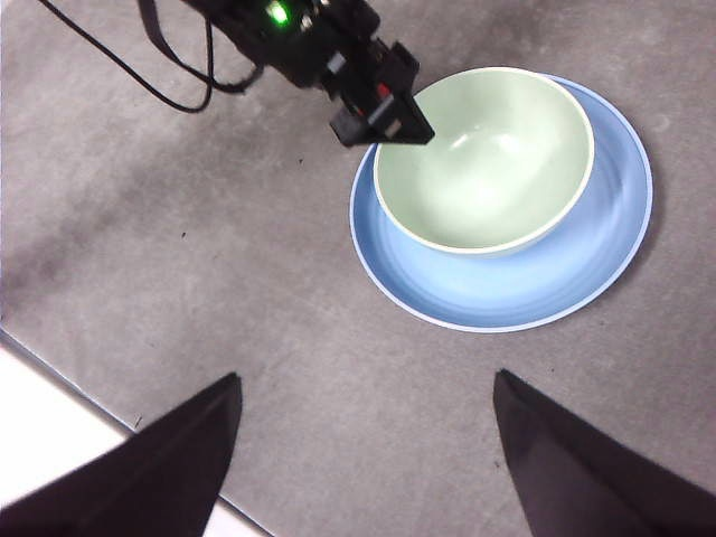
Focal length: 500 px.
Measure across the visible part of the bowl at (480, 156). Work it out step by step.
Physical size ≈ 13.2 cm
Opposite edges: (427, 244), (547, 78)
Apparent size = sqrt((547 - 427)^2 + (244 - 78)^2) = 205 px
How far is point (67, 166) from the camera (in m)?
0.527
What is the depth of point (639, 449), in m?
0.288
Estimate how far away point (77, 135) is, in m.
0.540
